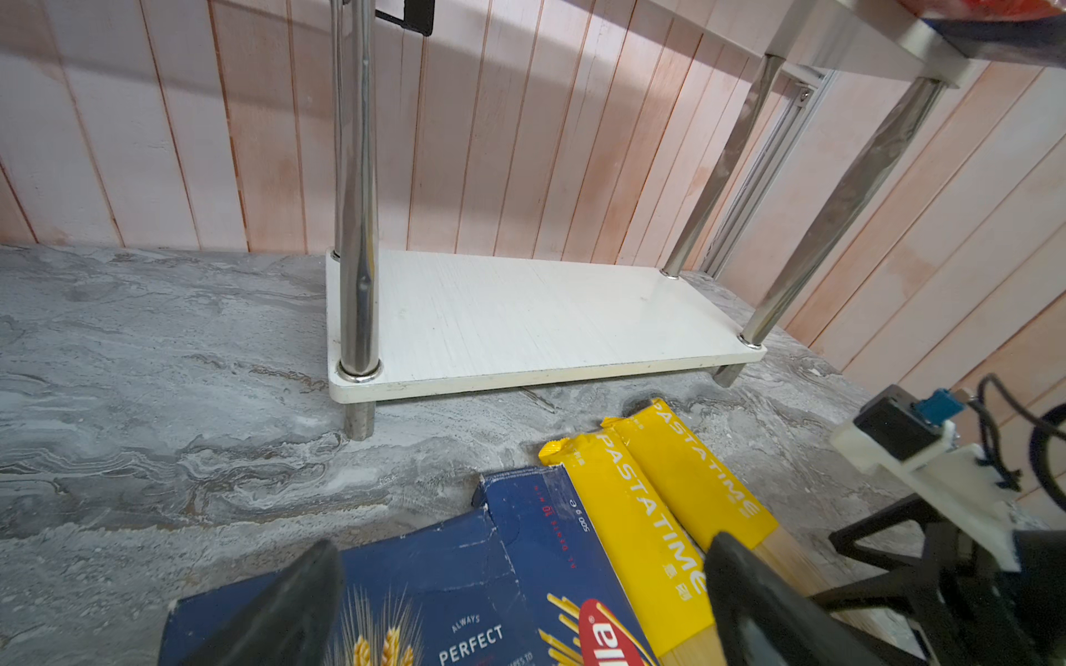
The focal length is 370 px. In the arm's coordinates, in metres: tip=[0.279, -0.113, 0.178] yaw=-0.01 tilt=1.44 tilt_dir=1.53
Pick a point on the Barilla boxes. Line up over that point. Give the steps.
Barilla boxes: pixel (438, 565)
Spot straight below the gripper: below the picture
Gap right in the picture: about -0.019 m
Gap up in the picture: about 0.039 m
Picture right, in the arm's axes = (cos(yaw), sin(yaw)) = (cos(-0.01), sin(-0.01)) = (1.000, -0.010)
Picture up, in the arm's axes = (-sin(yaw), cos(yaw)) = (0.010, 1.000)
Move = gap right * picture right + gap up * picture up = -0.019 * (1.000, -0.010) + 0.039 * (0.010, 1.000) = (-0.019, 0.039) m
Goal = tip + move = (0.279, -0.113) + (-0.019, 0.039) = (0.260, -0.074) m
Length of the move = sqrt((-0.019)^2 + 0.039^2) = 0.043 m
Lined up to begin with (within 0.02 m)? 0.043 >= 0.02, so no
